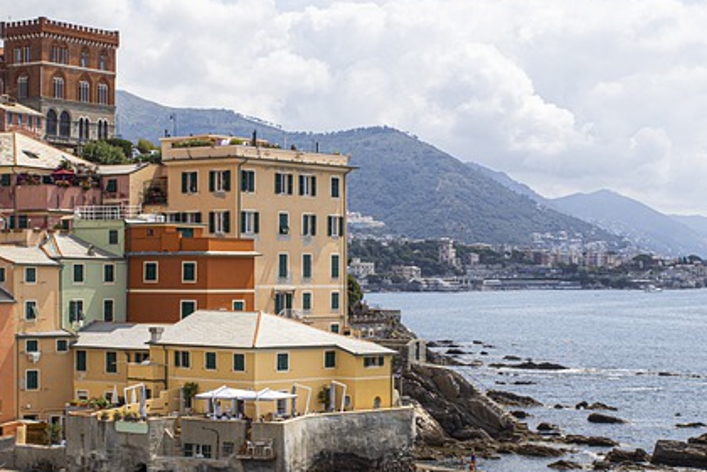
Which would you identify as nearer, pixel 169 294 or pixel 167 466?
pixel 167 466

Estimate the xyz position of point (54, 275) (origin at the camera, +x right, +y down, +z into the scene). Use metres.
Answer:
(-17.93, 2.38, 75.71)

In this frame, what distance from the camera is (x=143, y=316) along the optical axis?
7936 centimetres

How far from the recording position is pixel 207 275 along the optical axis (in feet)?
257

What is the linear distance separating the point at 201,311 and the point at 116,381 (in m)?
6.36

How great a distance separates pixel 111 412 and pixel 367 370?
14.2 metres

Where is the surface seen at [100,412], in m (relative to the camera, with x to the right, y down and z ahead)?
(-13.54, 9.40, 67.30)

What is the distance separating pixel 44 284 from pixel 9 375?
587 centimetres

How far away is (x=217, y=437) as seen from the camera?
213 feet

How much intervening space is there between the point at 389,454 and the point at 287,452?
25.9 ft

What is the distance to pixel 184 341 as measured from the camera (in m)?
69.6

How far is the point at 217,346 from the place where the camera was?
68.2 metres

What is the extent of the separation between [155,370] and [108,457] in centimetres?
577

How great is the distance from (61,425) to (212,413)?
1089 cm

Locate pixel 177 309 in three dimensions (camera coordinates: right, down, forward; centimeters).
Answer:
(-1098, 457, 7885)

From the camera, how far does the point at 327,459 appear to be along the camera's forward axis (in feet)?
221

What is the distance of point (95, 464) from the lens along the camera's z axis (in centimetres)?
6698

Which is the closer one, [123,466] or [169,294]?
[123,466]

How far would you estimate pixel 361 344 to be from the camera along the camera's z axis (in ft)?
236

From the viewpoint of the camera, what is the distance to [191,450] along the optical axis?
2578 inches
